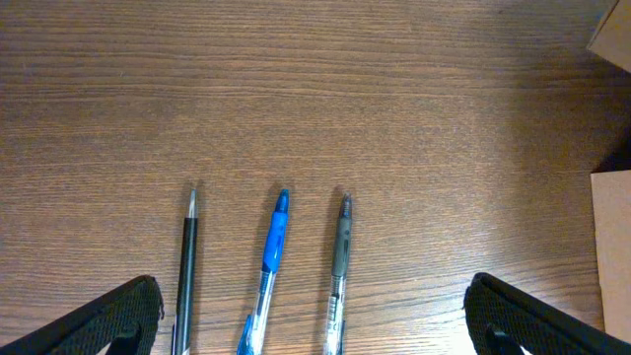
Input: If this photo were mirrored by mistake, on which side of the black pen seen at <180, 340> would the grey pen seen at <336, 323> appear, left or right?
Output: left
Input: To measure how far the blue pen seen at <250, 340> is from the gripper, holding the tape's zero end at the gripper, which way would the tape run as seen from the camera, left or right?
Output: left
